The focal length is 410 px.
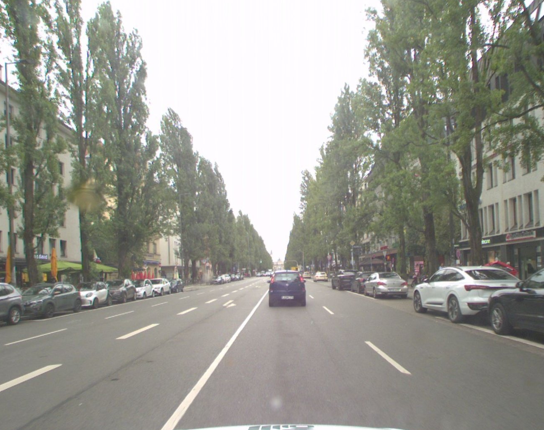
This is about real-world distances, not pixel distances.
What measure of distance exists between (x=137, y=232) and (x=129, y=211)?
411cm

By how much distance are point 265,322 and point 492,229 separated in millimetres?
29061

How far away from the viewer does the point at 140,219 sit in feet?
132

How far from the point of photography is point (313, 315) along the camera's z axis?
1379 centimetres

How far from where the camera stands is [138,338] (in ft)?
31.6

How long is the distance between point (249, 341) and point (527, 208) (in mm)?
28087

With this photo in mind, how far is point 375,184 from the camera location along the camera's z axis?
1508 inches

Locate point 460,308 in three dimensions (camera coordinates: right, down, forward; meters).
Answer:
(5.16, 2.52, 10.87)

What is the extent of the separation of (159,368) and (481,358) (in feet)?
17.6

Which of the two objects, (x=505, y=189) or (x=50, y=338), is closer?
(x=50, y=338)

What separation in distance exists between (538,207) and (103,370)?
1199 inches

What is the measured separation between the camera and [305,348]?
7800mm

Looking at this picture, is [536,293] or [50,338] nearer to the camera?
[536,293]

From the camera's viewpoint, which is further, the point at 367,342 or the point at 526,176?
the point at 526,176

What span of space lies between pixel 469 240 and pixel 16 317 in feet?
72.1

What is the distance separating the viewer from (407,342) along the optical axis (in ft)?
26.8

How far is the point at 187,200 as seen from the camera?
219 ft

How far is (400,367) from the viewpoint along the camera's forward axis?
603 cm

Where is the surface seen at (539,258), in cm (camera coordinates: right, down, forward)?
(1870, 304, 2812)

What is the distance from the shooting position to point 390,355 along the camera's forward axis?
22.8 ft

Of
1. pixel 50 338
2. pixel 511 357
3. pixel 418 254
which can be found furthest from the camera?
pixel 418 254

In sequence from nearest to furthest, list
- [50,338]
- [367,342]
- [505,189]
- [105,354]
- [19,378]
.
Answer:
1. [19,378]
2. [105,354]
3. [367,342]
4. [50,338]
5. [505,189]

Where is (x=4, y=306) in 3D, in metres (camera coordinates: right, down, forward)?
(-10.02, 3.41, 15.05)
